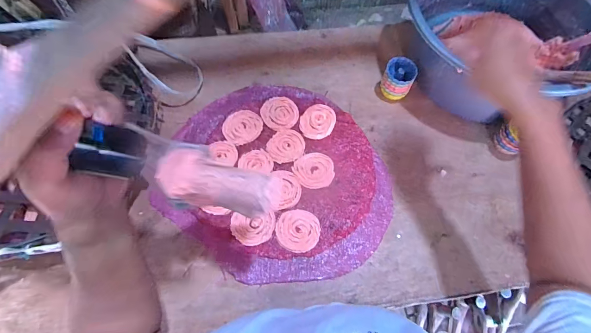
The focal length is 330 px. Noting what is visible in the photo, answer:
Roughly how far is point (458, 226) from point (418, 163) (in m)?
0.143

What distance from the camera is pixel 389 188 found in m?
0.621

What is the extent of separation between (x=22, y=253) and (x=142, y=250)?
0.509 ft

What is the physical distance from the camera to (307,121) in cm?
67.4

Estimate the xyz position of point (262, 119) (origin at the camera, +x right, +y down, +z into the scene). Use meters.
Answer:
(-0.066, -0.096, 0.678)

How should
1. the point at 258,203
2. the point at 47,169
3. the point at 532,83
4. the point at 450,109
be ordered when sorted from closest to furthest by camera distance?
1. the point at 47,169
2. the point at 258,203
3. the point at 532,83
4. the point at 450,109

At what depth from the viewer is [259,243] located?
57.3 centimetres

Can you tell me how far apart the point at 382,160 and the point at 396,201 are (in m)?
0.087

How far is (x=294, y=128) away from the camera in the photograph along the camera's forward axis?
672mm

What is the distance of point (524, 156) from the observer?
0.367 metres

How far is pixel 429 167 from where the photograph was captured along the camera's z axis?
0.642m

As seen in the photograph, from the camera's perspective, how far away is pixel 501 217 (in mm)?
597

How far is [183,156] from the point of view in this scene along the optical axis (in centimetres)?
34.5

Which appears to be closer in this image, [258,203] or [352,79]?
[258,203]

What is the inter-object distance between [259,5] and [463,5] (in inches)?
20.54

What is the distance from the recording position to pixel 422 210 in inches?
23.85

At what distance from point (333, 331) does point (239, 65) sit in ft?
1.961

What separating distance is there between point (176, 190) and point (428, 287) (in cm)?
44.3

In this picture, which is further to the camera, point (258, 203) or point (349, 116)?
point (349, 116)

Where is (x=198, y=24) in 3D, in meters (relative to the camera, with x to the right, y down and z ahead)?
(-0.217, -0.321, 0.757)

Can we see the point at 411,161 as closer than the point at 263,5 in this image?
Yes

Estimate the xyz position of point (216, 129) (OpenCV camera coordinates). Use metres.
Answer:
(-0.159, -0.075, 0.676)

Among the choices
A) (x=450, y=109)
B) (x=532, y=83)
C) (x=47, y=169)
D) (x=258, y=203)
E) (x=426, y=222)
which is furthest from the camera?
(x=450, y=109)
